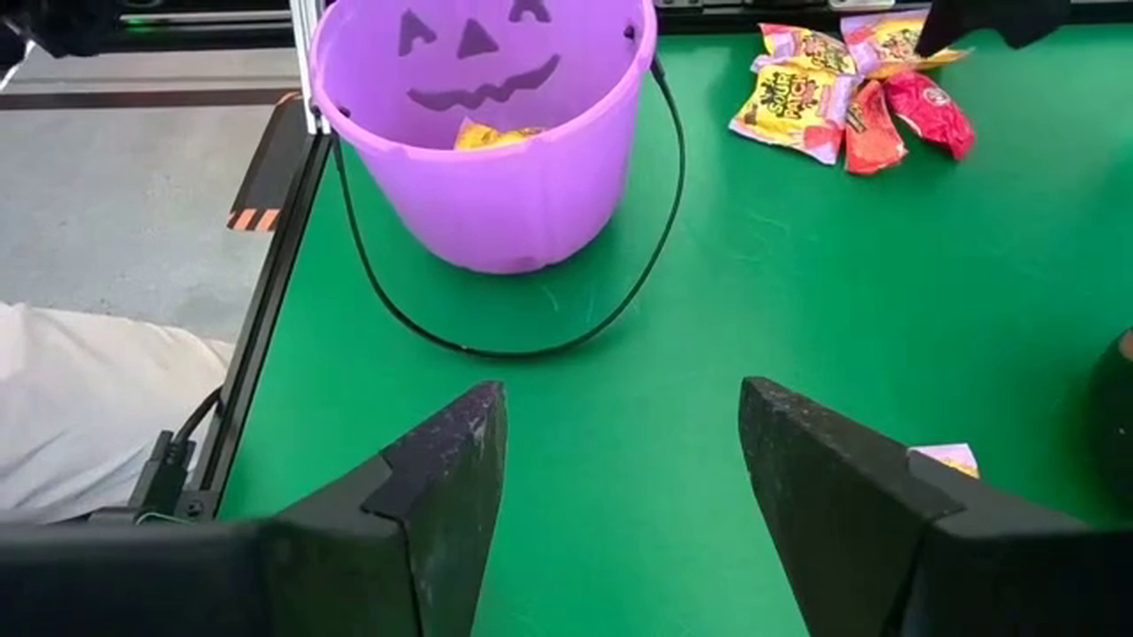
* **the packet @ (792, 114) width estimate (inches):** 2.6
* **required jaw opening for the red candy @ (923, 105) (inches):** 1.3
* **real length of the red candy @ (923, 105) (inches):** 2.9
* **direct distance the purple bucket @ (514, 64)–the packet @ (792, 114) (inches):** 7.8
